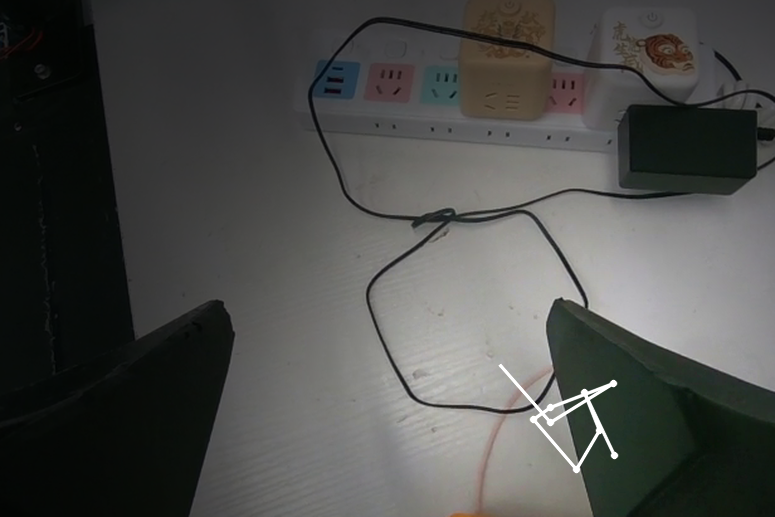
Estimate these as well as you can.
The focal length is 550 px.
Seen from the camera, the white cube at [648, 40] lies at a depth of 32 centimetres.
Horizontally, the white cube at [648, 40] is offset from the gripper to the right.
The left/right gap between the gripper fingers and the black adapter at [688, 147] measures 17 centimetres to the right.
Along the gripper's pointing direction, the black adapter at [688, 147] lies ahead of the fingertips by 17 centimetres.
